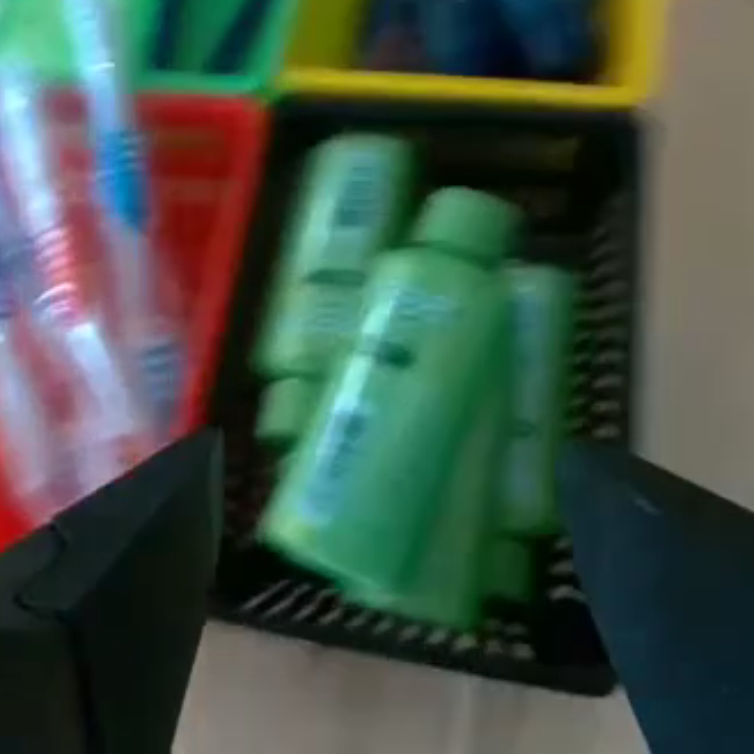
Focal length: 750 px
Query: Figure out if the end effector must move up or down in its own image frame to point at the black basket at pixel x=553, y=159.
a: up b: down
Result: a
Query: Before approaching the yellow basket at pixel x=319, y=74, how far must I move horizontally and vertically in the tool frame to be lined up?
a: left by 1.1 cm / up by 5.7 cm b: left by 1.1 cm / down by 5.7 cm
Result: a
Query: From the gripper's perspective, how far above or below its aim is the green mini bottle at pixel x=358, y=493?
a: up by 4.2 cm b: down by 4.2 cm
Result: b
